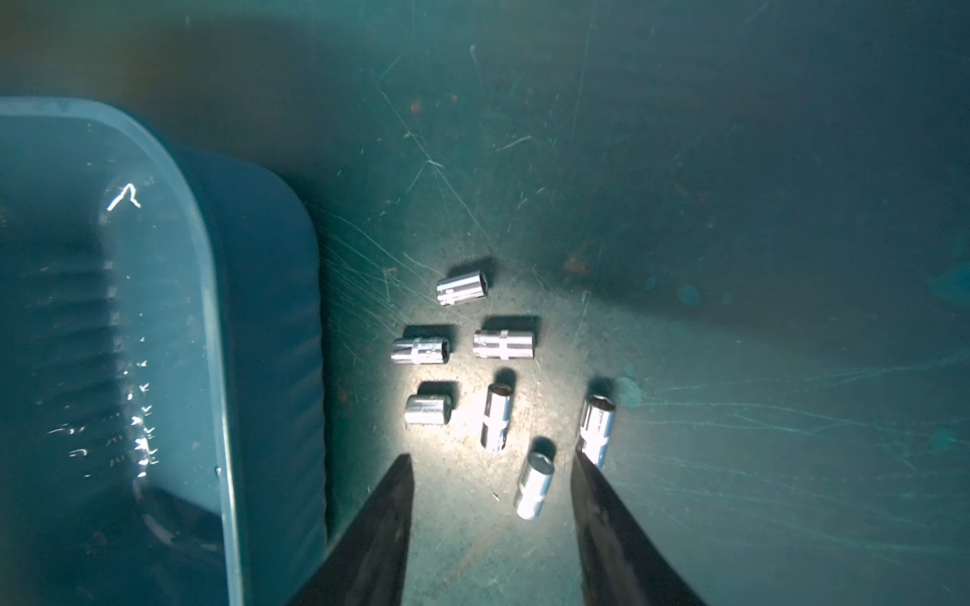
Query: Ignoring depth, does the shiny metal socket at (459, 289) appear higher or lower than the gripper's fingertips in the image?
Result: Higher
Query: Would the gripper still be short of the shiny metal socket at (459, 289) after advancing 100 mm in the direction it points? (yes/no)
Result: No
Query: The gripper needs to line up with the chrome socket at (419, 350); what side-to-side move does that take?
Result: 3.0 cm to the left
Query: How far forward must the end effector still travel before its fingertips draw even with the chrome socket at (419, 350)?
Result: Around 6.5 cm
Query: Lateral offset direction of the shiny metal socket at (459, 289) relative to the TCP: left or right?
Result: Left
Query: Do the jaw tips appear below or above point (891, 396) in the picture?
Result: Below
